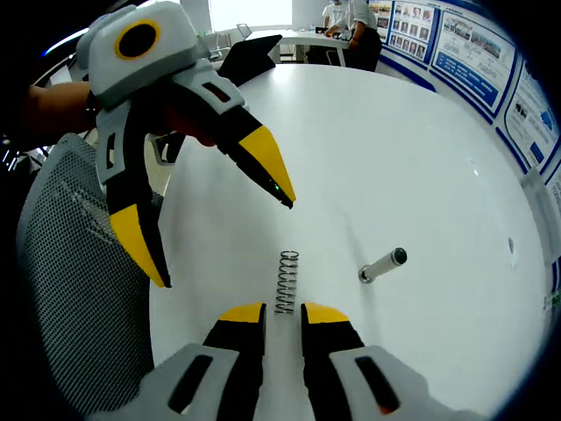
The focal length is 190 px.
Q: I'd like the distance from the camera to the surface at (401, 205). Use cm. No need to be exact.
A: 18 cm
Q: Give me the range from the camera to the surface at (298, 118). Use cm. No need to be exact.
A: 26 cm
Q: What distance separates the surface at (274, 122) from the camera (cm)? No need to be exact.
A: 26 cm
Q: Does the surface at (388, 310) fall at a range of less than 5 cm from the camera? Write 1 for yes and 0 for no.
A: 0
Q: Tell me how far into the scene the surface at (159, 271) sits, measured from the camera. Use cm. No need to be exact.
A: 8 cm
Q: How far is the surface at (389, 256) from me, looking through this camera (cm)? No need to be exact.
A: 10 cm
Q: What's the camera's distance to the surface at (308, 113) (cm)? No need to be exact.
A: 27 cm
Q: How far is it from the surface at (274, 122) over to the surface at (401, 205) (cm)? No need to be exact.
A: 21 cm
